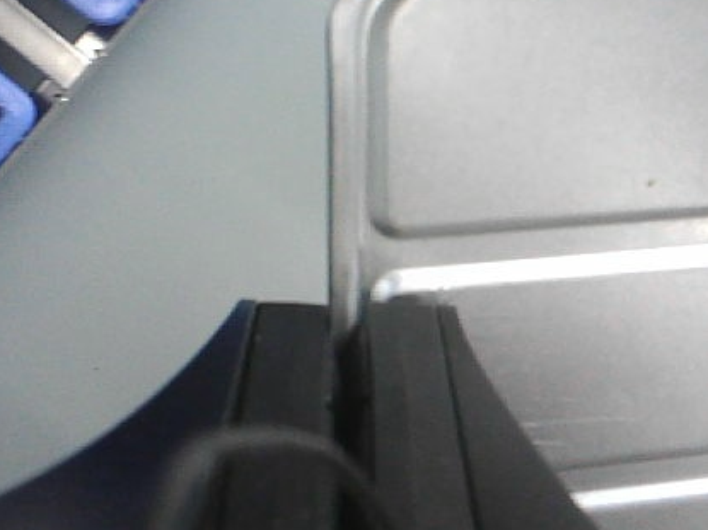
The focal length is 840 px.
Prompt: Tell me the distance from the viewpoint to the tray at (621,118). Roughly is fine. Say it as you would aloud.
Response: six inches

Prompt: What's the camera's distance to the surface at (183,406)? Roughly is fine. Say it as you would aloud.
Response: three inches

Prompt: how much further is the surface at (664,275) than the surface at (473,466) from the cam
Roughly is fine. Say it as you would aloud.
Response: three inches

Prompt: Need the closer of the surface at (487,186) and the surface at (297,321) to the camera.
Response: the surface at (297,321)

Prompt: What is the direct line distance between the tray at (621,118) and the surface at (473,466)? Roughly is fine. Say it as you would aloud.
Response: four inches

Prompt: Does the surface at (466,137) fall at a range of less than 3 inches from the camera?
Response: no

